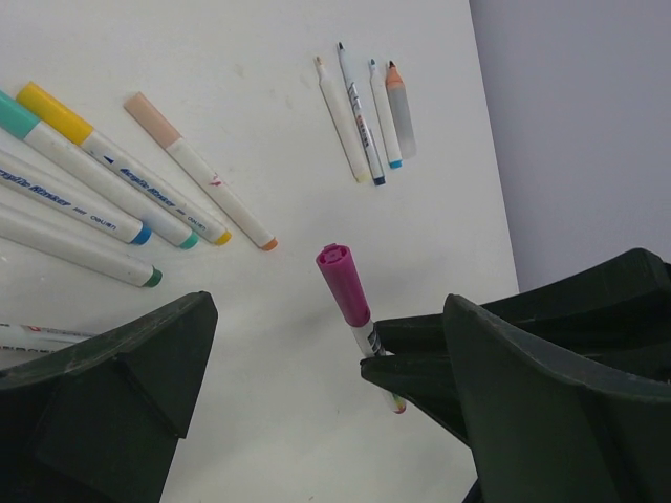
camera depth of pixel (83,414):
8 cm
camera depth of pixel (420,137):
48 cm
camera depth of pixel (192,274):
24 cm
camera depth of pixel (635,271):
16 cm
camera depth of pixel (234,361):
26 cm
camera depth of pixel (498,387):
10 cm
